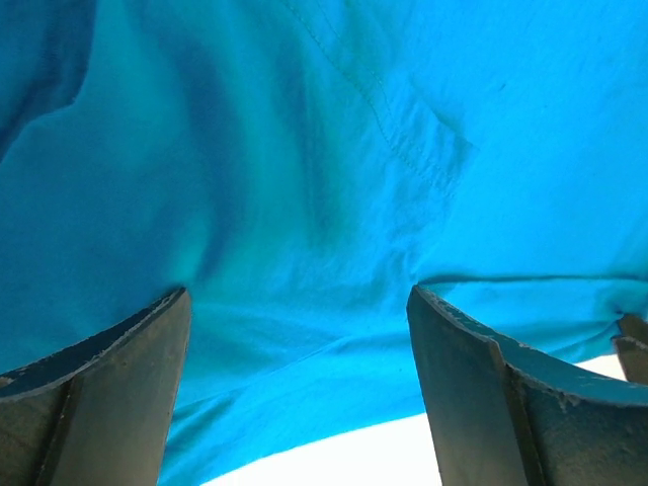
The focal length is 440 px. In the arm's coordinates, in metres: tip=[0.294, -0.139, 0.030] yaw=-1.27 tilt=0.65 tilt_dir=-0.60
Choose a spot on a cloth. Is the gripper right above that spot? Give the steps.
Cloth: at (295, 156)
Going straight down, the gripper lands at: (273, 274)
Gap right in the picture ≈ 0.012 m
Gap up in the picture ≈ 0.041 m
Picture right, in the arm's axes = (cos(yaw), sin(yaw)) = (cos(-1.27), sin(-1.27)) = (0.296, -0.955)
Picture up, in the arm's axes = (-sin(yaw), cos(yaw)) = (0.955, 0.296)
Move = gap right × picture right + gap up × picture up = 0.012 × (0.296, -0.955) + 0.041 × (0.955, 0.296) = (0.043, 0.001) m
Goal = tip + move = (0.294, -0.139) + (0.043, 0.001) = (0.337, -0.138) m
Length of the move = √(0.043² + 0.001²) = 0.043 m
Lined up (within 0.02 m)? 0.043 ≥ 0.02, so no
